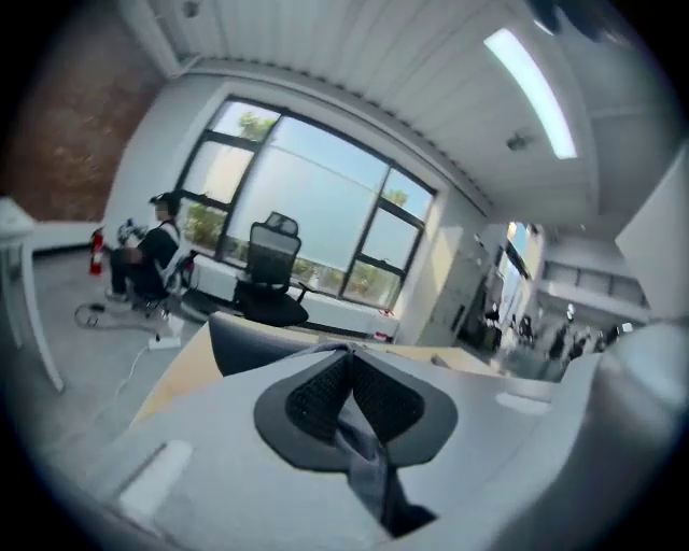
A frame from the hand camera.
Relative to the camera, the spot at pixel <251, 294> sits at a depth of one hundred twenty centimetres.
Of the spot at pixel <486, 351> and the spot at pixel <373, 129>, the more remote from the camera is the spot at pixel <486, 351>.
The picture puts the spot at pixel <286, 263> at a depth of one hundred forty-seven centimetres.
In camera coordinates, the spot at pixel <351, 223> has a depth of two hundred ten centimetres.
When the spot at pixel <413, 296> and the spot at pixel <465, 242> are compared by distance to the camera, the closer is the spot at pixel <465, 242>.
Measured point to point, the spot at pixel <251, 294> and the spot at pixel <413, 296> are one hundred ninety-four centimetres apart.
